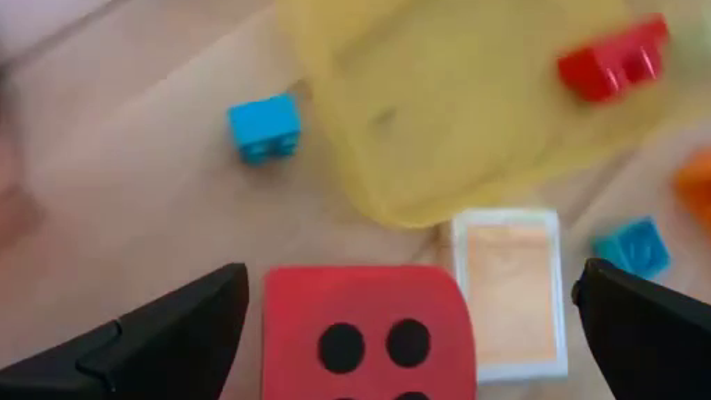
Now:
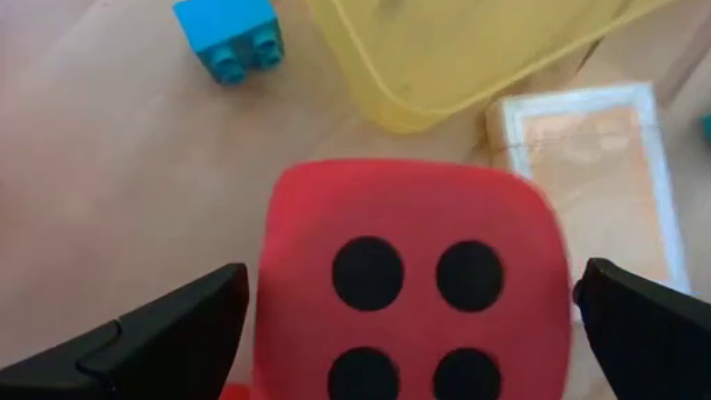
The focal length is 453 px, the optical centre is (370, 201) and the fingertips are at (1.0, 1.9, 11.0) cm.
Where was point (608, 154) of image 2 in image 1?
[523, 260]
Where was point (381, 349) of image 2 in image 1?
[353, 398]
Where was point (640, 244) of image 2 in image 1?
[537, 329]
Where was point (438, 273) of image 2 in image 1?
[388, 343]
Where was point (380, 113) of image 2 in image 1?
[364, 206]
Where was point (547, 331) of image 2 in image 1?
[460, 378]
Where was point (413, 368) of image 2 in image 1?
out of view
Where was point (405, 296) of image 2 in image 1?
[366, 361]
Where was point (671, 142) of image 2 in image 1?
[568, 256]
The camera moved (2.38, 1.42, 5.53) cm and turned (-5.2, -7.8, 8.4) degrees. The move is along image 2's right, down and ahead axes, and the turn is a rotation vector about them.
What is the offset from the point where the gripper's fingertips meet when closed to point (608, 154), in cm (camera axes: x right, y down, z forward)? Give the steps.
Same point in image 1: (523, 260)
Lens distortion: small
Without the rotation = (523, 260) rotated by (5.2, 7.8, -8.4) degrees = (599, 192)
Shift in y = 192 − 154 = 38 px
Pixels from centre = 192 − 201 = -9 px
Depth = (focal length × move down − pixels from centre × move ahead) ÷ shift = (453 × 1.42 − (-9) × 5.53) ÷ 38 = (643.26 − (-49.77)) ÷ 38 = 693.03 ÷ 38 = 18.2 cm
Right of the camera = (x − centre x) × depth ÷ focal length = (608 − 370) × 18.2 ÷ 453 = 9.6 cm
Down from the camera = (y − centre y) × depth ÷ focal length = (154 − 201) × 18.2 ÷ 453 = -1.9 cm
From the fingertips = (right, down, depth) − fingertips = (9.6, -1.9, 18.2) − (1.0, 1.9, 11.0) = (8.6, -3.8, 7.2) cm
Between the fingers? no
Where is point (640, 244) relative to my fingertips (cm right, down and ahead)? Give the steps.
Same point in image 1: (537, 329)
Lens distortion: small
Without the rotation = (537, 329) rotated by (5.2, 7.8, -8.4) degrees = (622, 261)
Shift in x = 622 − 640 = -18 px
Pixels from centre = 622 − 370 = 252 px
Depth = (focal length × move right − pixels from centre × move ahead) ÷ shift = (453 × 2.38 − 252 × 5.53) ÷ (-18) = (1078.14 − 1393.56) ÷ (-18) = -315.42 ÷ (-18) = 17.5 cm
Right of the camera ≈ 10.6 cm
Down from the camera ≈ 1.7 cm
From the fingertips = (right, down, depth) − fingertips = (10.6, 1.7, 17.5) − (1.0, 1.9, 11.0) = (9.6, -0.2, 6.5) cm
Between the fingers? no
